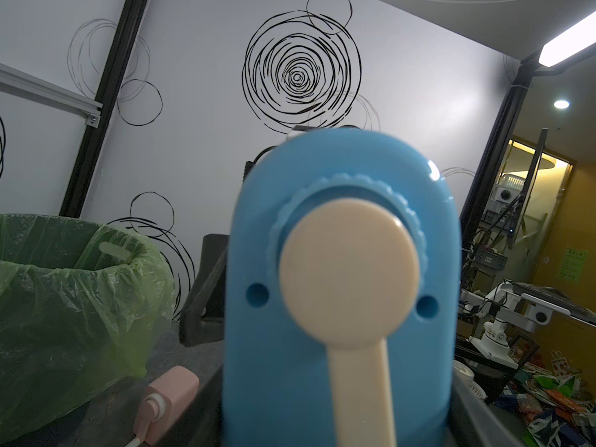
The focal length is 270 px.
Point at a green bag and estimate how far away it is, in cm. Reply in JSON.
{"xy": [28, 309], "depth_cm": 27.2}
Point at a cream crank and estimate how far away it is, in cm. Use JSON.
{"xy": [348, 279], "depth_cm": 5.4}
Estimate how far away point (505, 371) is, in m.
1.192
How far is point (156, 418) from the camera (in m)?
0.066
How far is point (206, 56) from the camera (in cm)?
73.8
